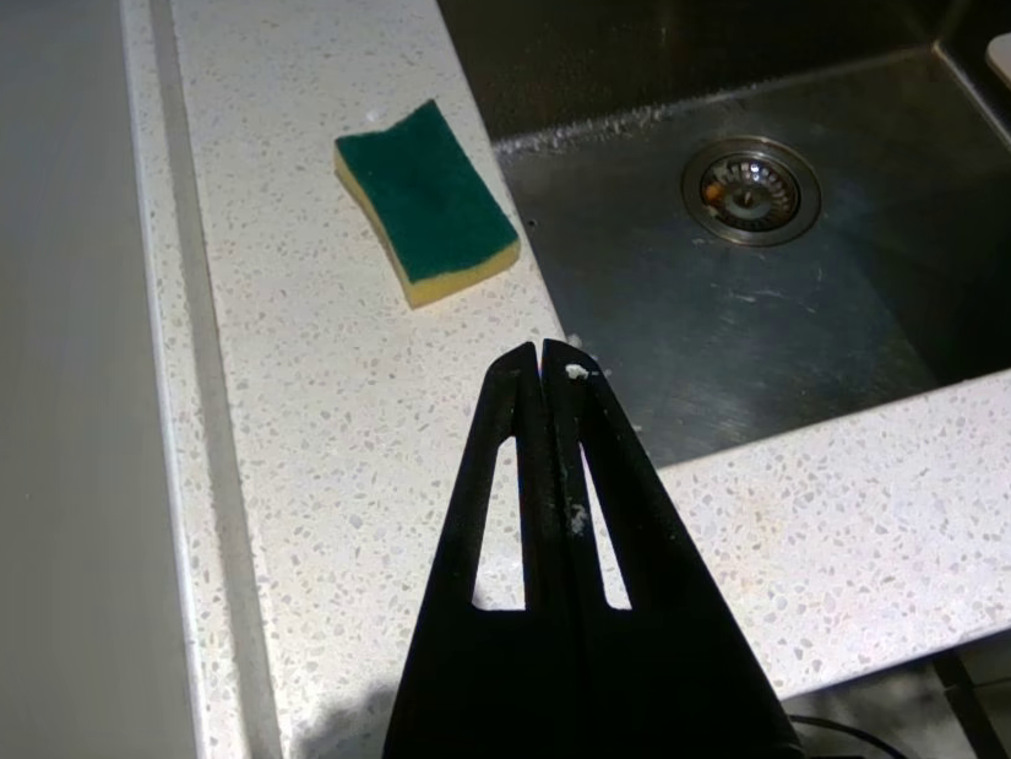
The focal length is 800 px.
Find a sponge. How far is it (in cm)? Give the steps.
Location: (407, 173)
Edge pixels: (375, 229), (476, 173)
Size in pixels = √((476 - 375)² + (229 - 173)²) = 115 px
Actual size ≈ 5.7 cm
Depth = focal length × actual size / size in pixels = 800 × 5.7 / 115 = 39.7 cm
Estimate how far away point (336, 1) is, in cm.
48.7
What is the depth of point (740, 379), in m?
0.62
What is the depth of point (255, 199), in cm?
42.3
